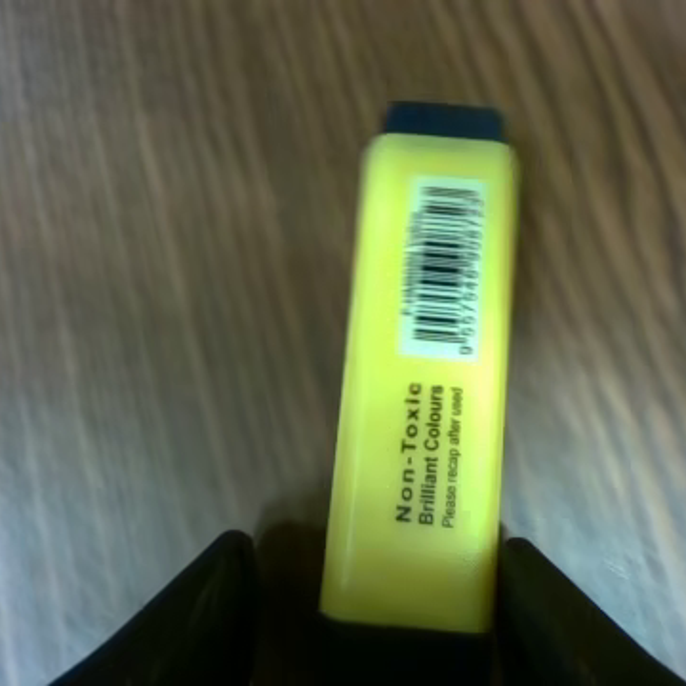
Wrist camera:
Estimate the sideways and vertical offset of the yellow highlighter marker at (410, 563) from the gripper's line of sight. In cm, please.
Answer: 0 centimetres to the right, then 1 centimetre up
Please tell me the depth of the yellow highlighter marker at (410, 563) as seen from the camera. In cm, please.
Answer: around 8 centimetres
